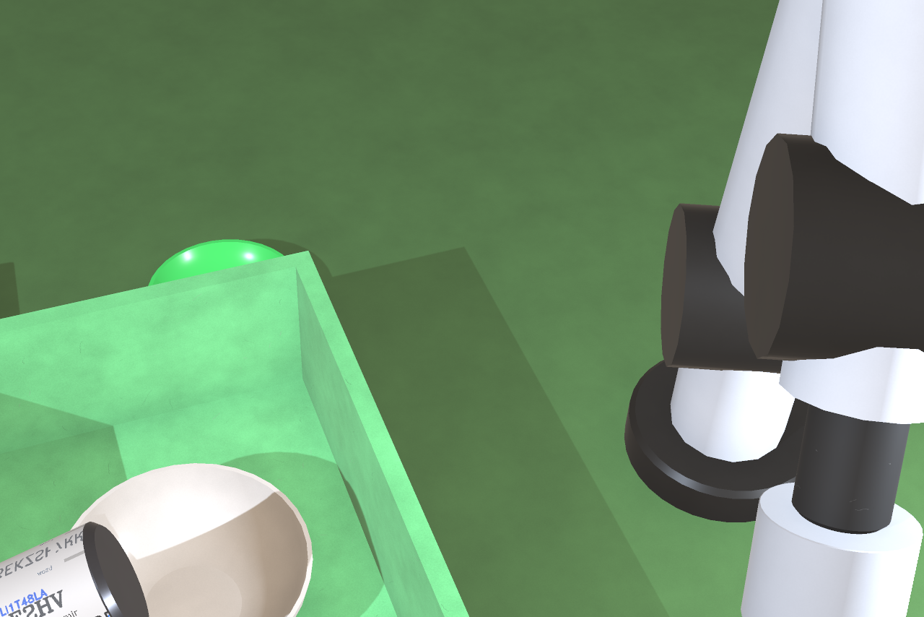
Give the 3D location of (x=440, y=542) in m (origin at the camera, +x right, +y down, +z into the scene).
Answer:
(-0.015, 0.161, 0.948)

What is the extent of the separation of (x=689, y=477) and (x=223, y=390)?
34.7 cm

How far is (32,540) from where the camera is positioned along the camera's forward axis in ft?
3.055

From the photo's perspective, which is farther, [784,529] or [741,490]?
[741,490]

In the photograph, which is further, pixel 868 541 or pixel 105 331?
pixel 105 331

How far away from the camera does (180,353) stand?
979 mm

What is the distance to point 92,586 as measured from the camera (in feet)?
2.370

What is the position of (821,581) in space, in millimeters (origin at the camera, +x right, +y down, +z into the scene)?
(174, 132, 665)

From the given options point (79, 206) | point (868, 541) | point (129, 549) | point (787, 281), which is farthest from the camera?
point (79, 206)

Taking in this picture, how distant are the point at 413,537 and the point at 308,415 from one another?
0.237 metres

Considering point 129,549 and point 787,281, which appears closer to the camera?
point 787,281

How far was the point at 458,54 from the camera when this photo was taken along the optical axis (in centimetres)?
135.8

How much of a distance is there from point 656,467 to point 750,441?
0.067 meters

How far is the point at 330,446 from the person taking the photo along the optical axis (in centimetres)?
99.4

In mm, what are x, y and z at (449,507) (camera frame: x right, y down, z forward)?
(-9, 140, 969)

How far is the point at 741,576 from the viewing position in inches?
36.91

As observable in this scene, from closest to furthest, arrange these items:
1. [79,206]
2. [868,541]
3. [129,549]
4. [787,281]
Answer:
[787,281] < [868,541] < [129,549] < [79,206]

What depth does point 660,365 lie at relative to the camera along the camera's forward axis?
1.025 m

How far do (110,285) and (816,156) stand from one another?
0.662m

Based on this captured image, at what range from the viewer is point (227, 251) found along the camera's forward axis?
111.7 cm

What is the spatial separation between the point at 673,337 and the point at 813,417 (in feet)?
0.714

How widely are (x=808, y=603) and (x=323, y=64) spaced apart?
82.5 cm

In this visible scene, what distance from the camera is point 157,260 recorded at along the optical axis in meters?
1.134
